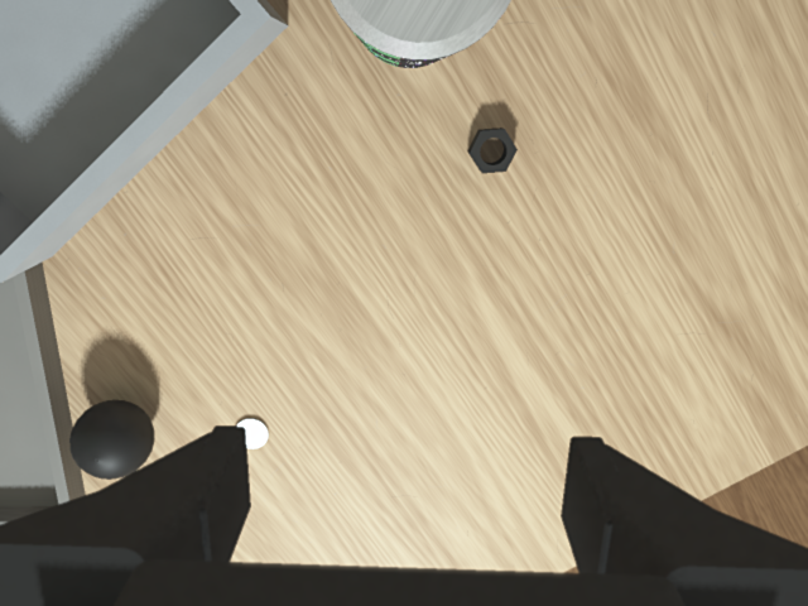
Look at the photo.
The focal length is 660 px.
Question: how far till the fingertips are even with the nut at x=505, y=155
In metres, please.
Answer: 0.191 metres.

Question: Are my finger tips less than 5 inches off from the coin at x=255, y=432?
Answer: No.

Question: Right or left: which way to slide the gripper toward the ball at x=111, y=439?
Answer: Left.

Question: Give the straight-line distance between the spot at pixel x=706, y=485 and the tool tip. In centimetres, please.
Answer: 29.8 centimetres.

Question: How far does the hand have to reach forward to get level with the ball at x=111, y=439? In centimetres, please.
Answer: 15.5 centimetres.

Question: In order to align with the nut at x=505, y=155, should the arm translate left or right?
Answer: Right.

